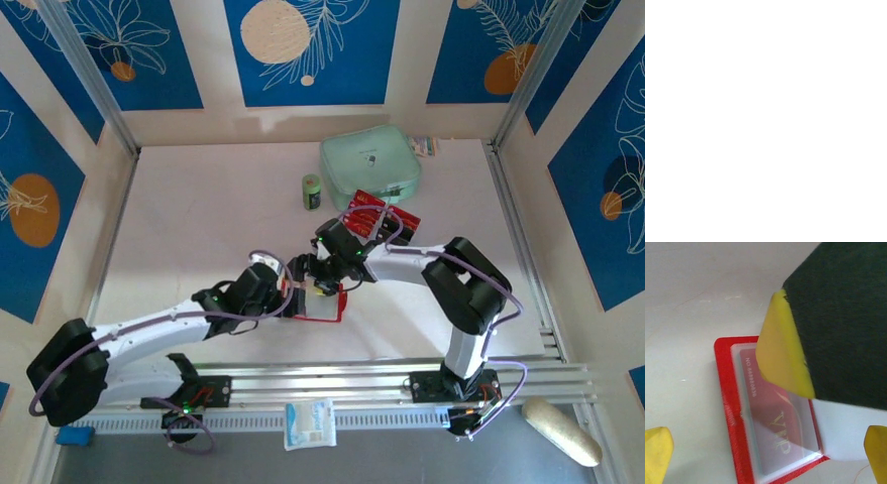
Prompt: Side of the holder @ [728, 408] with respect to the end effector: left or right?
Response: left

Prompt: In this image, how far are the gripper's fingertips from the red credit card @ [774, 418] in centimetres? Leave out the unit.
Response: 5

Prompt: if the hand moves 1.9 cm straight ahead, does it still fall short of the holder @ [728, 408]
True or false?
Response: true

